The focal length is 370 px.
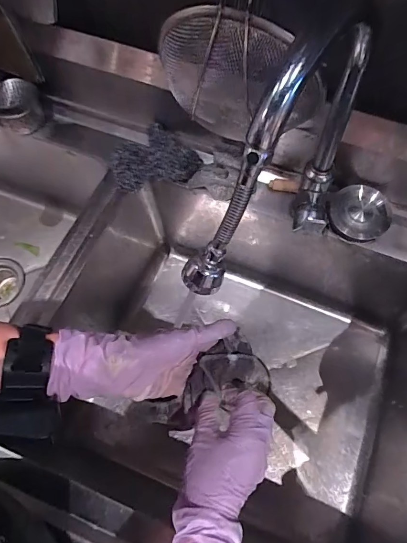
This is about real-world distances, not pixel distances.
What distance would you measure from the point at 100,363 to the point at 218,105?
1.240 feet

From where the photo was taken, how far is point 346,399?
2.170 feet

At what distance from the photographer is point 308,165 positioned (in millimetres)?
488

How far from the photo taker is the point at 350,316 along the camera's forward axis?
724 mm

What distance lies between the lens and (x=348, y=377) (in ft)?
2.235

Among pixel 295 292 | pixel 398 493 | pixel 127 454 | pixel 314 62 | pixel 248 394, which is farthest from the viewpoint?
pixel 295 292

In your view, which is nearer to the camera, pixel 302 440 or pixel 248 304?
pixel 302 440

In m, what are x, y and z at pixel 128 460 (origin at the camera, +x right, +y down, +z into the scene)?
(-0.126, 0.321, 0.634)

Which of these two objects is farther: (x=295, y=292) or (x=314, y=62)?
(x=295, y=292)

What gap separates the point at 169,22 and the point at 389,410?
0.622m

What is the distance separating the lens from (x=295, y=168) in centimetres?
58.2

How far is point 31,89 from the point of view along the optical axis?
0.636 metres

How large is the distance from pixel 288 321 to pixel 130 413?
34.7cm

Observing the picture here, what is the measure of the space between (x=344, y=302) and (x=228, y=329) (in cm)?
40.2

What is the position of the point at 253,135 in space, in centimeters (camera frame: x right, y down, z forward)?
(3.6, -9.6, 26.4)

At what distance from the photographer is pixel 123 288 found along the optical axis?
0.778 m

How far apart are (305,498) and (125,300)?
1.626 feet

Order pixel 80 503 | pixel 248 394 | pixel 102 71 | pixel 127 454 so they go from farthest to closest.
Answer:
pixel 127 454, pixel 102 71, pixel 80 503, pixel 248 394

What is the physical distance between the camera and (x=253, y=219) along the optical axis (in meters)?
0.575

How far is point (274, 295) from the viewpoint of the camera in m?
0.749

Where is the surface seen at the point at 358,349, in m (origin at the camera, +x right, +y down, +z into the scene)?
(0.304, 0.153, 0.702)

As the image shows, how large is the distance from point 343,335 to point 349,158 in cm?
35.6

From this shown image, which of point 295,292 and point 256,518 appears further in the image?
point 295,292
